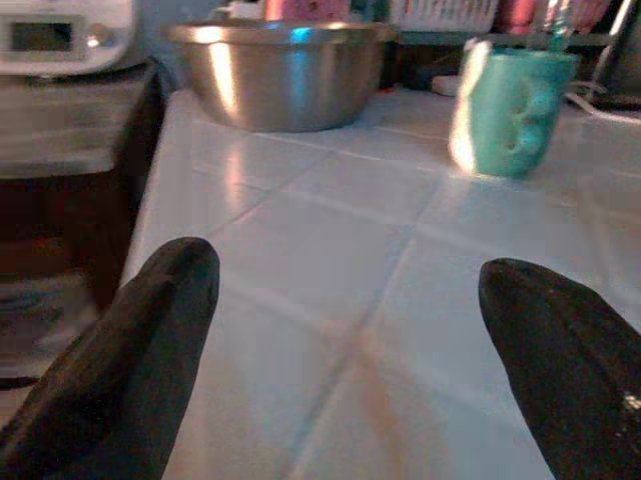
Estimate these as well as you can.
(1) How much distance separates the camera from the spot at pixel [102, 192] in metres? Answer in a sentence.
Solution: I'd estimate 0.394 m.
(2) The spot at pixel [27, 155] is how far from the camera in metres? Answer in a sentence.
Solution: That's 0.397 m.
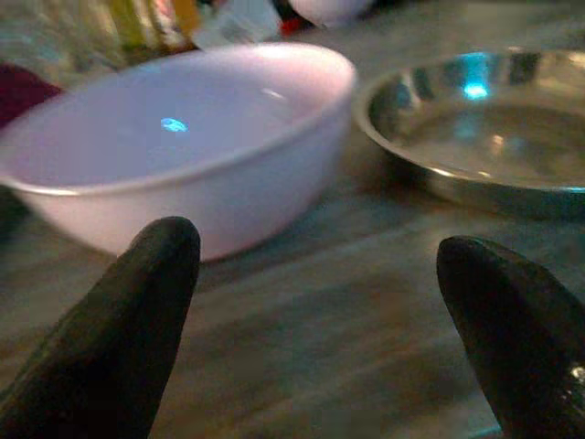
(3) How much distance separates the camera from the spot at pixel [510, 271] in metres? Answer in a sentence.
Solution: I'd estimate 0.074 m.
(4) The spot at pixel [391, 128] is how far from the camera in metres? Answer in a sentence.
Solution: That's 0.204 m.
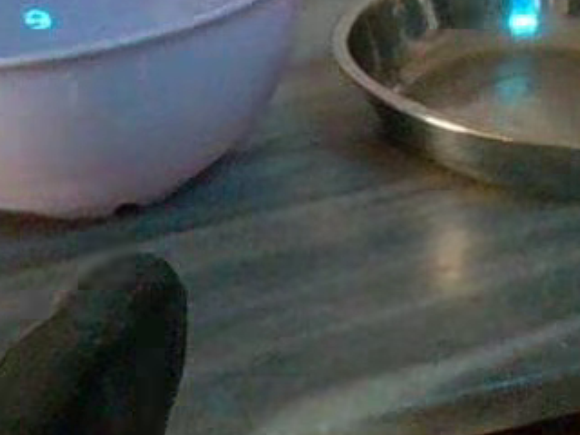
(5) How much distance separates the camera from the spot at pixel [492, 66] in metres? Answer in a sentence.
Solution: I'd estimate 0.265 m.
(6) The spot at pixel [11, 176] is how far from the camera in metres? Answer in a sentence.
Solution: That's 0.182 m.
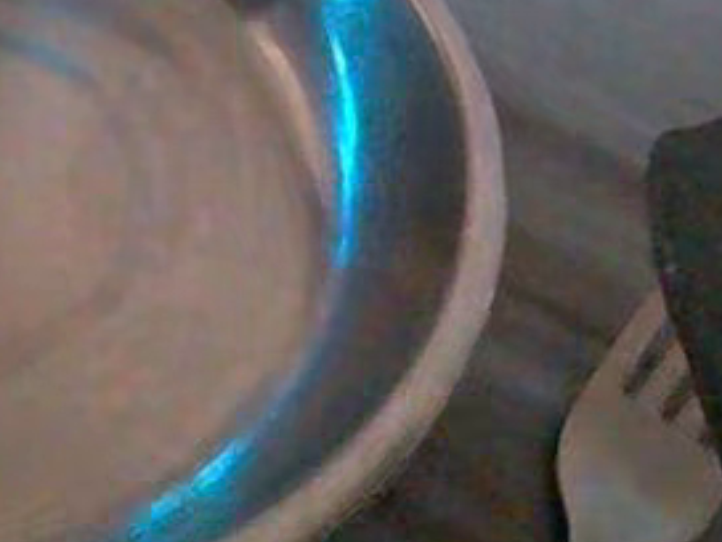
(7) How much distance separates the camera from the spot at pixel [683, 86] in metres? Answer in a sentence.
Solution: I'd estimate 0.216 m.
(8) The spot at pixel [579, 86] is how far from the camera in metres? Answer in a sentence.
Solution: That's 0.208 m.
